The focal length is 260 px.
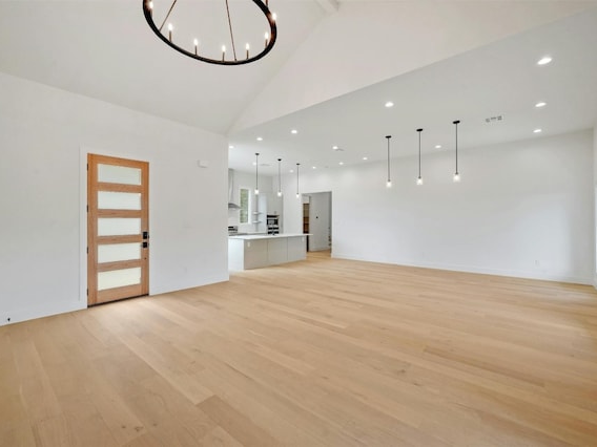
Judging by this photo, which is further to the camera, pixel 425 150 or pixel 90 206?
pixel 425 150

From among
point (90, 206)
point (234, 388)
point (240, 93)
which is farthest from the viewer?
point (240, 93)

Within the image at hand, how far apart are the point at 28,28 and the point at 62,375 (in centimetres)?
390

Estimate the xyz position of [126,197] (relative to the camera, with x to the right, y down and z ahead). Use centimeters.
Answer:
(-296, -44, 449)

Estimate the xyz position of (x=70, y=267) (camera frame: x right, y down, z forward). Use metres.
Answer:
(-3.36, 0.64, 3.84)

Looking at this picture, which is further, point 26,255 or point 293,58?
point 293,58

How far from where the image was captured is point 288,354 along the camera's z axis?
2602 mm

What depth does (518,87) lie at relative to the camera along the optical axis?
372 cm

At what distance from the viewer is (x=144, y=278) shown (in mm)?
4646

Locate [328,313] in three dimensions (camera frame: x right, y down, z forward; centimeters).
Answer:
(42, 129, 377)

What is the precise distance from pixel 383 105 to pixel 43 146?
5.06 meters

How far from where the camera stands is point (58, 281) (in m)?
3.74

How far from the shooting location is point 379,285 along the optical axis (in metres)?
5.36

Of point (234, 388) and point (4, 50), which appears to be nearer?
point (234, 388)

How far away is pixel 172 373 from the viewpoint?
227 centimetres

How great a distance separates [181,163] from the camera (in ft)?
16.8

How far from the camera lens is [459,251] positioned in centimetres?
701

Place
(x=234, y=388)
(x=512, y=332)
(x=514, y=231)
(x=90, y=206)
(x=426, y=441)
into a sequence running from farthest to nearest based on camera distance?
(x=514, y=231) > (x=90, y=206) > (x=512, y=332) > (x=234, y=388) > (x=426, y=441)

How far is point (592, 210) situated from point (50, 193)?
31.7 feet

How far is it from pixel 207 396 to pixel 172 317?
1958 millimetres

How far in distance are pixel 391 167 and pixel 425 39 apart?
204 inches

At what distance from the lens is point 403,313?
3.78 metres

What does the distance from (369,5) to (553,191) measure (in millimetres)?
5614
